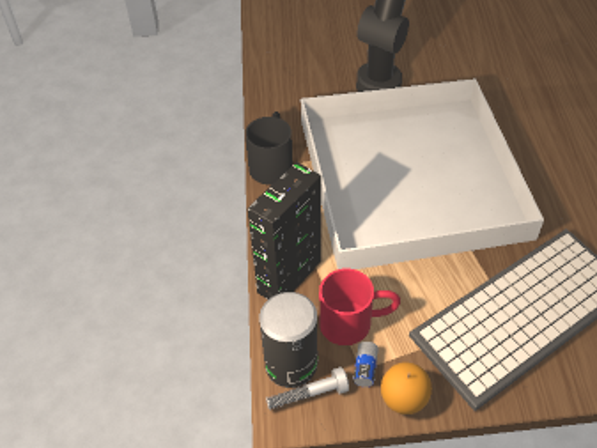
Depth of the mug at (268, 158) from the viewer (inches)? Reply in plain English. Answer: That's 43.2 inches.
What's nearer the camera in this picture, the bolt at (312, 390) or the tray at (415, 174)? Reply in plain English. Answer: I'd say the bolt.
Quick one: depth of the keyboard at (519, 317) (inches)? Reply in plain English. Answer: I'd say 38.0 inches.
